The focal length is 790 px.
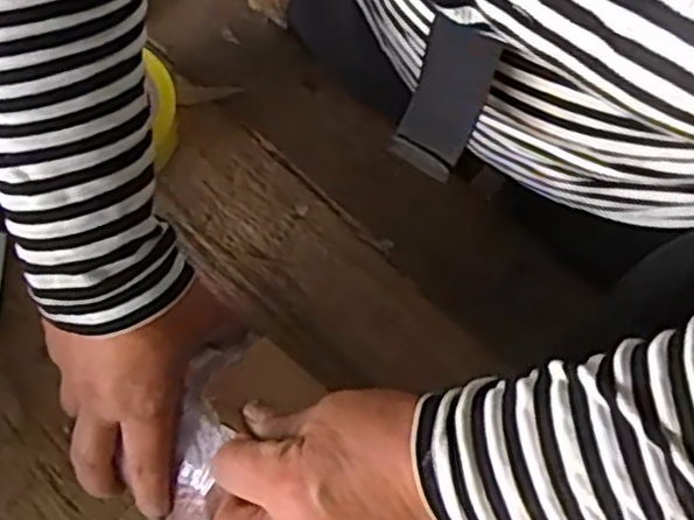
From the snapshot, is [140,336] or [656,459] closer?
[656,459]

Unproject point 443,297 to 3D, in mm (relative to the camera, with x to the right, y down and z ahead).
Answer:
(66, 26, 590)

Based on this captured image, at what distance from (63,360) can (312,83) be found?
313 mm

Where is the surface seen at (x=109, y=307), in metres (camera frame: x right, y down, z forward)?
(-0.110, 0.022, 0.355)

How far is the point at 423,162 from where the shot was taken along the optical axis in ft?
1.139

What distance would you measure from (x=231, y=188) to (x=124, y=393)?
23.5cm

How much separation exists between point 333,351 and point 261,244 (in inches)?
3.59

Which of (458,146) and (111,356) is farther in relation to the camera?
(111,356)

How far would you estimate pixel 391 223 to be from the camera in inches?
23.53

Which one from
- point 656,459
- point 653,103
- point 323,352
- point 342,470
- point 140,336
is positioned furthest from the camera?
point 323,352

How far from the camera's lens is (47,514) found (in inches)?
19.08

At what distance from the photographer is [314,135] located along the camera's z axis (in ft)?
1.988

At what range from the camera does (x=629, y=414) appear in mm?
305

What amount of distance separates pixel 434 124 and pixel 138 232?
13.8 cm

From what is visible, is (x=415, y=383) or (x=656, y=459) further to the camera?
(x=415, y=383)

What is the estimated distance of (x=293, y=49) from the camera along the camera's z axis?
0.623 m

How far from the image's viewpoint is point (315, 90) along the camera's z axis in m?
0.615

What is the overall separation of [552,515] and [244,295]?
293mm

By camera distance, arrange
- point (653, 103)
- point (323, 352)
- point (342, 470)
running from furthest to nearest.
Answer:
point (323, 352) > point (342, 470) > point (653, 103)

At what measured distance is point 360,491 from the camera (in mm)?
337

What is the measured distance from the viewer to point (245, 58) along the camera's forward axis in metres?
0.618

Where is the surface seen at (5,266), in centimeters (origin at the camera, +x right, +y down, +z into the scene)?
(-23.6, 0.5, 52.0)

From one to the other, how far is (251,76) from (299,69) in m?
0.038
